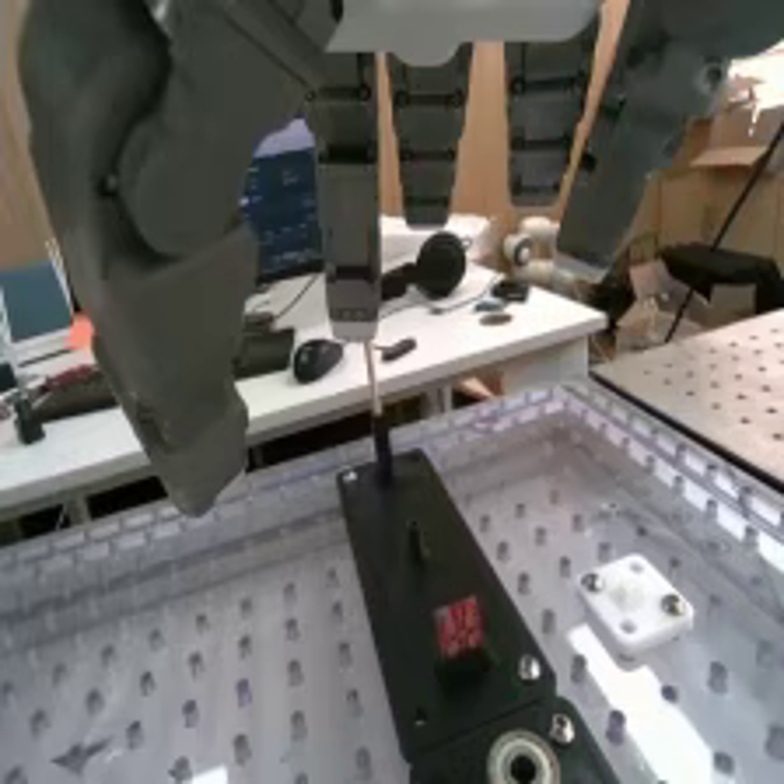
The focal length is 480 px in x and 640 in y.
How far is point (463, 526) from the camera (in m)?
0.293
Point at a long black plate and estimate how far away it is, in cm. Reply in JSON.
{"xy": [439, 579], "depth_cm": 26.1}
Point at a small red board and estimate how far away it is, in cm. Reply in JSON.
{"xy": [460, 624], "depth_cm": 21.3}
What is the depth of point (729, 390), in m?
0.397
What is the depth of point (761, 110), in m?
2.503
